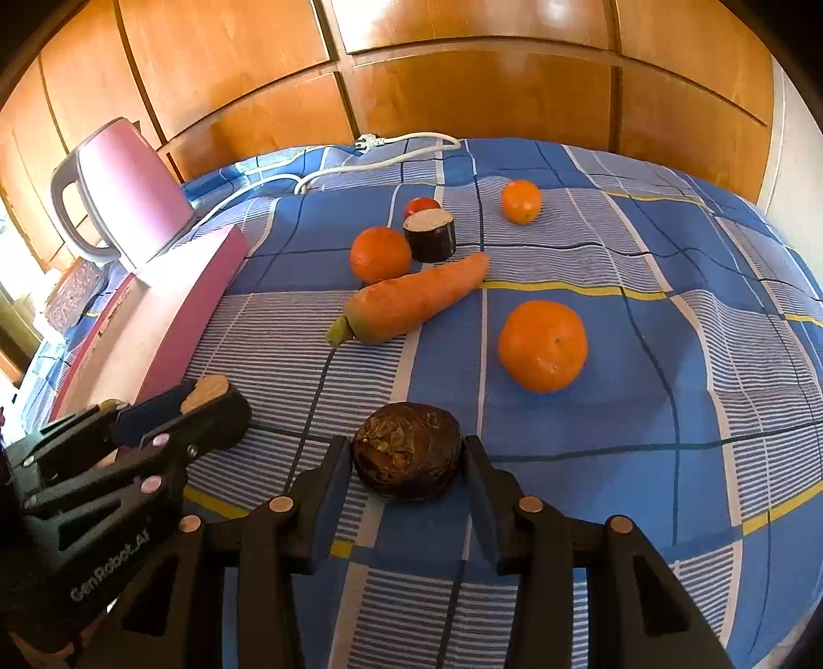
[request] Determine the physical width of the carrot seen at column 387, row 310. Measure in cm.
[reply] 2.7
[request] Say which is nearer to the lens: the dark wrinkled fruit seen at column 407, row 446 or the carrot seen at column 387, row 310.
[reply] dark wrinkled fruit
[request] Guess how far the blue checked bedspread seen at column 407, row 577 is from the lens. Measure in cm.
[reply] 9.4
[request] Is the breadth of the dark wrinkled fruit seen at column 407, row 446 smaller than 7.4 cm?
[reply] yes
